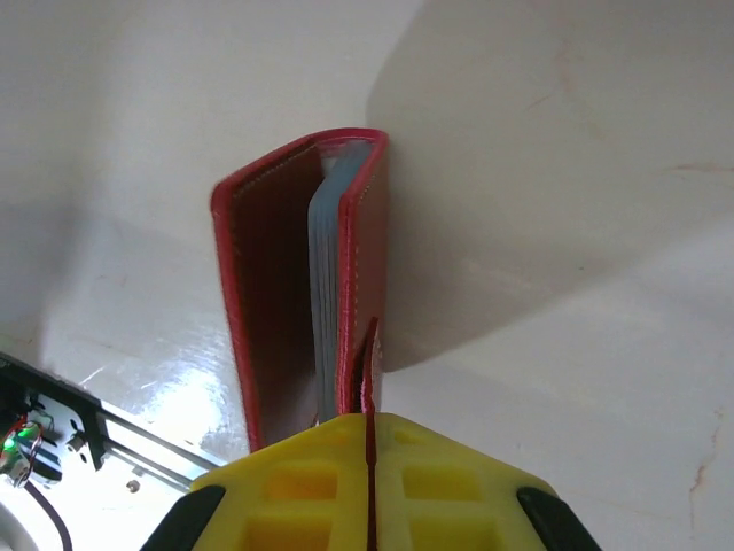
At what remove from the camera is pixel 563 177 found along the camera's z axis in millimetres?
130

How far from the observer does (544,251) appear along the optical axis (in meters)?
0.142

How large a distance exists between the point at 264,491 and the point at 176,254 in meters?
0.166

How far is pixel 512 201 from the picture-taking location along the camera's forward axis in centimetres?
13.9

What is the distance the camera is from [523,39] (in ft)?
0.392

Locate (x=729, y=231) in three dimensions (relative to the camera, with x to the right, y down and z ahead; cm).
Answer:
(9.8, -1.2, 12.0)

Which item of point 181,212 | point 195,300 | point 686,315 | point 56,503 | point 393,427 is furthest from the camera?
point 56,503

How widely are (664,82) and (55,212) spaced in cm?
26.3

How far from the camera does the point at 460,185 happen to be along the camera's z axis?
14.3 cm

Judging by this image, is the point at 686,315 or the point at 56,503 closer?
the point at 686,315

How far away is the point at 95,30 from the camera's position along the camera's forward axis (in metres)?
0.172

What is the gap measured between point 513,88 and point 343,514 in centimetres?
11.6

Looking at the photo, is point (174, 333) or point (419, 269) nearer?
point (419, 269)

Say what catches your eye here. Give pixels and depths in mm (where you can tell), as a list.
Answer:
- red card holder (287,264)
- greyish sleeves (326,276): 111 mm

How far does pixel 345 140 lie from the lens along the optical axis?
0.482 feet

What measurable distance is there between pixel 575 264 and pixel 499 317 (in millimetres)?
31

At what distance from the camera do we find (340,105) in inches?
5.79

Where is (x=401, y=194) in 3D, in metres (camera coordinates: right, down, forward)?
(0.013, -0.027, 0.152)
